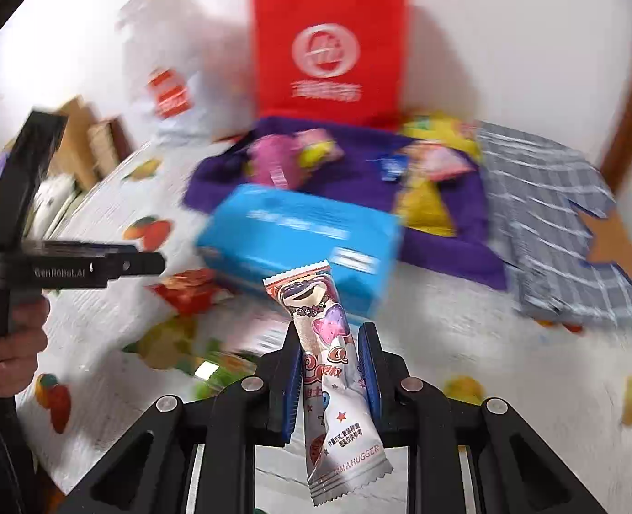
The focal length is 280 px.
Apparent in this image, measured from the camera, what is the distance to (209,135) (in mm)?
452

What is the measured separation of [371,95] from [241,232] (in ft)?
0.941

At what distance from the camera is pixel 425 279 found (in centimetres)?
25.4

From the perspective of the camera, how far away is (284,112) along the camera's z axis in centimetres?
42.1

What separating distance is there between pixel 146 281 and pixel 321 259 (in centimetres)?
19.7

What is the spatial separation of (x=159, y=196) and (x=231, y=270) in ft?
0.758

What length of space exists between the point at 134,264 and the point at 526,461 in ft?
0.745

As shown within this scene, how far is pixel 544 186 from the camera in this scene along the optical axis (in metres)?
0.309

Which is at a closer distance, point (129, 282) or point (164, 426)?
point (164, 426)

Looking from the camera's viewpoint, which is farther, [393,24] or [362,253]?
[393,24]

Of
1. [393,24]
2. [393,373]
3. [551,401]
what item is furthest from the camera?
[393,24]

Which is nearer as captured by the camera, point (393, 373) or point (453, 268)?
point (393, 373)

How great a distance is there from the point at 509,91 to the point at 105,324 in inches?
26.53

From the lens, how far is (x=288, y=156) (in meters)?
0.298

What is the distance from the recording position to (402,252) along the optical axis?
0.260 m

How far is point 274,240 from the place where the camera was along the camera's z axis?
0.211 meters

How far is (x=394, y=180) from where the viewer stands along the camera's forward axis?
1.141 feet

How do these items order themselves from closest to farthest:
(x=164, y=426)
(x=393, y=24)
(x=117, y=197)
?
(x=164, y=426) → (x=393, y=24) → (x=117, y=197)

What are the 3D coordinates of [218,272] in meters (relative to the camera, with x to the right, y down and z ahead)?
(-0.085, 0.014, 0.236)

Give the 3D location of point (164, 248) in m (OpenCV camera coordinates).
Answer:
(-0.175, -0.010, 0.292)

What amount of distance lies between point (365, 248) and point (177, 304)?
0.155m

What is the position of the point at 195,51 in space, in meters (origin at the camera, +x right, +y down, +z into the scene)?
(-0.193, -0.318, 0.323)

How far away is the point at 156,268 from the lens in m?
0.193
